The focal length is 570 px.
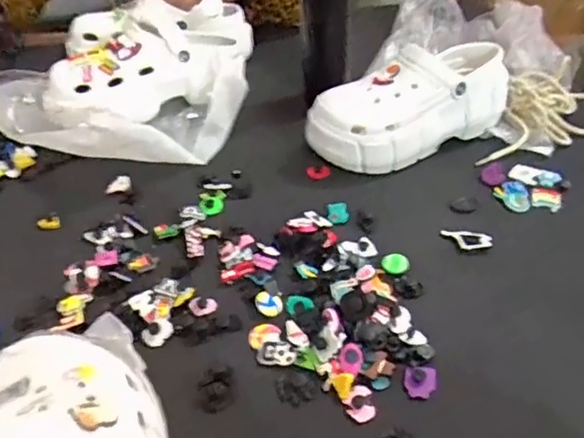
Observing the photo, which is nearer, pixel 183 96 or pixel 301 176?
pixel 301 176

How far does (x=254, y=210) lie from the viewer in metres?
0.64

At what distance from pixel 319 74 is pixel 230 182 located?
199 mm

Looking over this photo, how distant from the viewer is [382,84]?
0.64m

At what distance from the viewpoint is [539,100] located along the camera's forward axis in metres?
0.71

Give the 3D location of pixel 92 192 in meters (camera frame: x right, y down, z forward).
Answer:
(-0.235, -0.031, 0.681)

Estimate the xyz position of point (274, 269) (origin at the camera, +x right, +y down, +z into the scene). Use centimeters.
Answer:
(-1.7, 5.0, 55.6)

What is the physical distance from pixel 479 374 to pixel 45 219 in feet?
1.55

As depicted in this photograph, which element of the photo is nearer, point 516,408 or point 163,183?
point 516,408

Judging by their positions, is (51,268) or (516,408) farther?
(51,268)

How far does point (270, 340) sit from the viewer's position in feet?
1.59

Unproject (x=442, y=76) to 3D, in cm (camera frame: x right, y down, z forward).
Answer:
(16.8, -15.9, 64.5)

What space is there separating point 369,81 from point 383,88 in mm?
22

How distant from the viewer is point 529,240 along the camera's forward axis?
574 mm

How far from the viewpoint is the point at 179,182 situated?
68.3cm

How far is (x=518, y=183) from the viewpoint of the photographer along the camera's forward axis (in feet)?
2.08

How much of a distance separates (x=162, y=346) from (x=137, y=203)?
0.737 ft

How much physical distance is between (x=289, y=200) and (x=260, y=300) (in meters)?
0.16

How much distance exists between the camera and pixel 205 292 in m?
0.54

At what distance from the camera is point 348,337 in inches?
18.88

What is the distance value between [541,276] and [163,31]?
0.54 m

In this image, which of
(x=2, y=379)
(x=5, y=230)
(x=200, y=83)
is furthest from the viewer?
(x=200, y=83)

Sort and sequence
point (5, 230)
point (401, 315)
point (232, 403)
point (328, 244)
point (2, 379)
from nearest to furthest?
1. point (2, 379)
2. point (232, 403)
3. point (401, 315)
4. point (328, 244)
5. point (5, 230)
